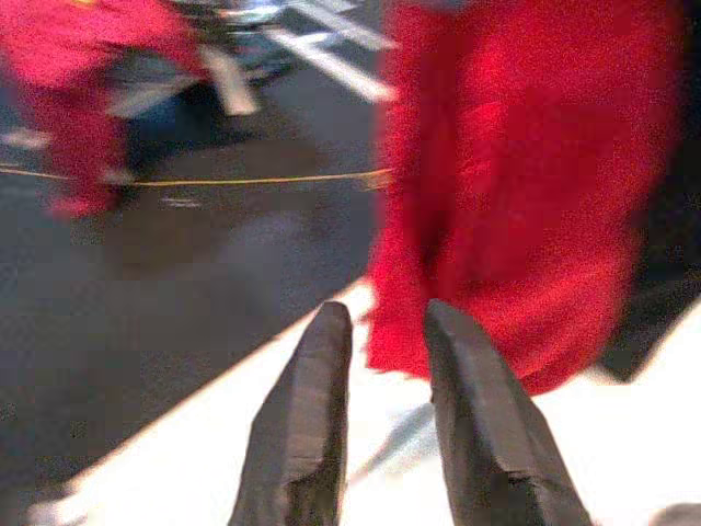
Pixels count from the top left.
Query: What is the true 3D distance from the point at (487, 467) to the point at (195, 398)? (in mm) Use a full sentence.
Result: From the point at (487, 467) to the point at (195, 398) it is 917 mm.
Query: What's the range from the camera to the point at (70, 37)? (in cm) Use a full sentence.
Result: The point at (70, 37) is at a depth of 95.2 cm.
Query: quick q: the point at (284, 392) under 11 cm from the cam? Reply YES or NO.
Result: YES.
